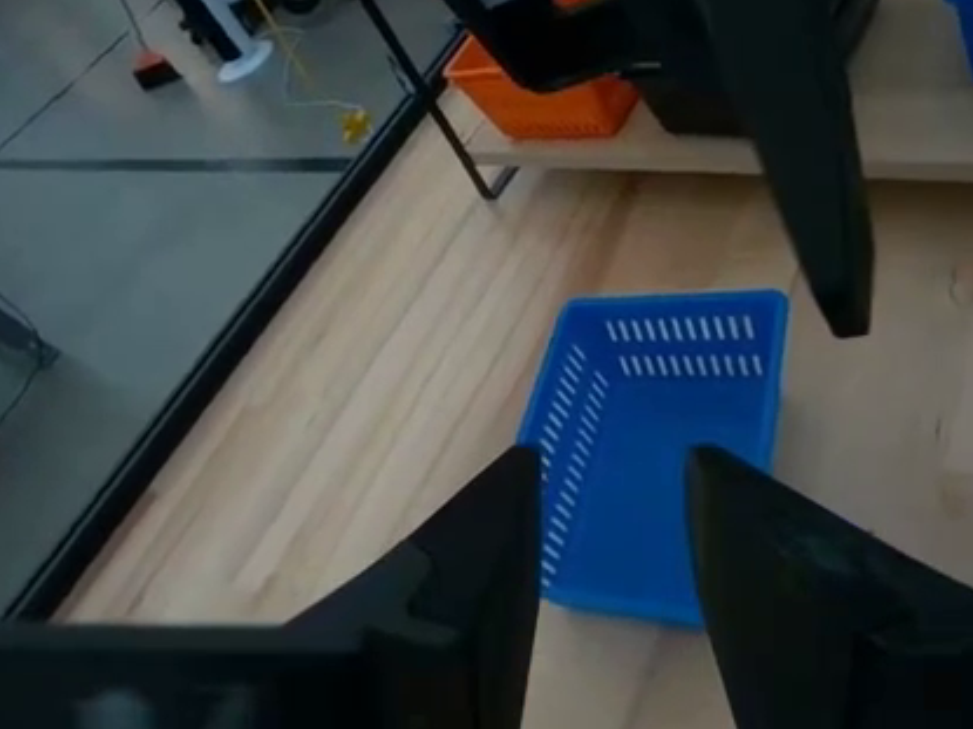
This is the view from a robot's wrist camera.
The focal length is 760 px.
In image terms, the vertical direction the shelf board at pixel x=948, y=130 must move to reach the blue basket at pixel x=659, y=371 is down.
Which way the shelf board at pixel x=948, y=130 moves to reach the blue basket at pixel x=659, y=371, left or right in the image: left.
